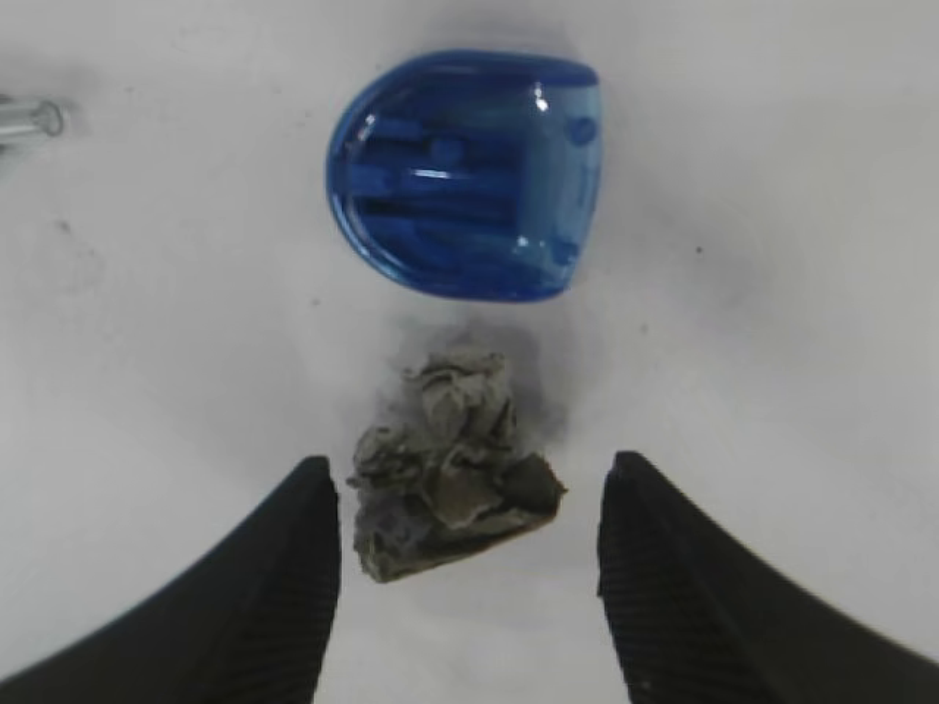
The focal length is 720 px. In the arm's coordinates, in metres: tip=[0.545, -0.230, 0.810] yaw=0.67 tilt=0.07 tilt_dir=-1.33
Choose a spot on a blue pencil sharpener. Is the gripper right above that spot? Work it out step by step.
Blue pencil sharpener: at (465, 172)
Going straight down, the gripper lands at: (465, 475)
Error right in the picture ≈ -0.001 m
Error up in the picture ≈ 0.049 m
Picture right, in the arm's axes = (cos(yaw), sin(yaw)) = (cos(0.67), sin(0.67)) = (0.784, 0.621)
Picture up, in the arm's axes = (-sin(yaw), cos(yaw)) = (-0.621, 0.784)
Move = error right × picture right + error up × picture up = -0.001 × (0.784, 0.621) + 0.049 × (-0.621, 0.784) = (-0.031, 0.038) m
New position = tip + move = (0.545, -0.230) + (-0.031, 0.038) = (0.514, -0.192) m
Length of the move = √((-0.031)² + 0.038²) = 0.049 m
Lined up (within 0.02 m)? 0.049 ≥ 0.02, so no
